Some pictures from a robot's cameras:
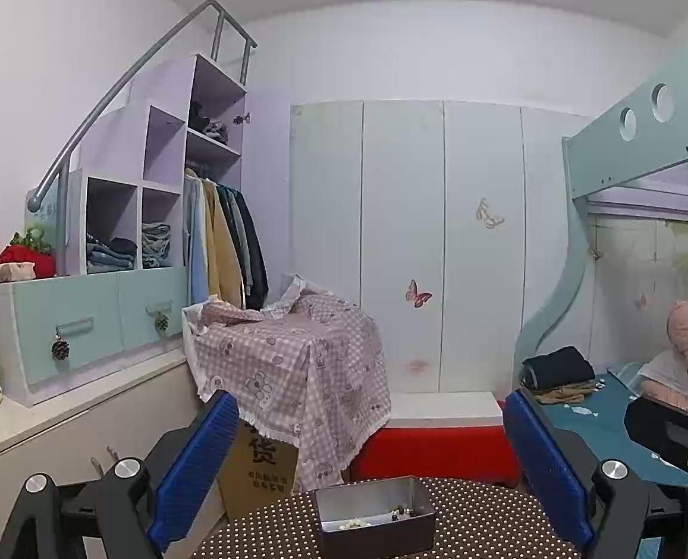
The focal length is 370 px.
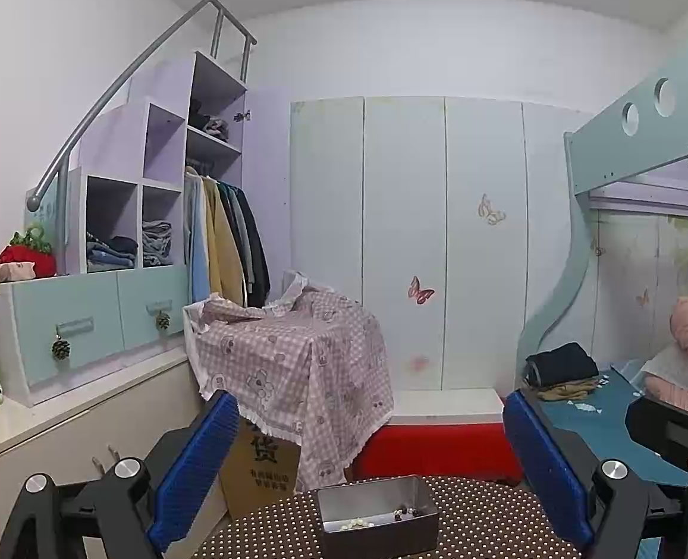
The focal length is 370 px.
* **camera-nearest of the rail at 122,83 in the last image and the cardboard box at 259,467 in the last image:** The rail
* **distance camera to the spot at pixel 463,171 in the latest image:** 1.7 m
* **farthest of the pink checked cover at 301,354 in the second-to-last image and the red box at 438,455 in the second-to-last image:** The red box
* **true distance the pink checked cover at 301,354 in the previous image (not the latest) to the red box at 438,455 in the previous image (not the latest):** 0.8 m
